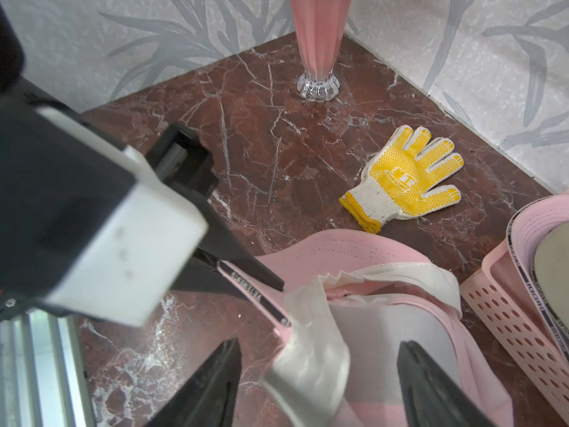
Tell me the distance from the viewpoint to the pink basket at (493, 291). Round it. 28 centimetres.
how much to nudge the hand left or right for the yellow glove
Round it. Right: 15 centimetres.
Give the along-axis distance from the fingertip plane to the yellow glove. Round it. 35 centimetres.
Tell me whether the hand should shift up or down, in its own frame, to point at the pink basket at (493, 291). Down.
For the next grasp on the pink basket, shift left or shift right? Right.
